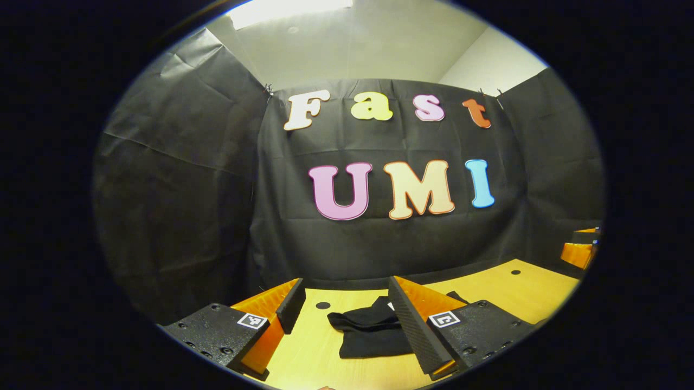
Q1. Tell me how far into the scene point (242, 150) sits, measured from the camera. No need to be exact.
A1. It's 74 cm away.

Q2. Tell me which of point (470, 282) and point (449, 123) sits nearer to the lens.
A2. Point (470, 282), it seems.

Q3. does point (354, 283) sit further than 40 cm away from the lens
A3. yep

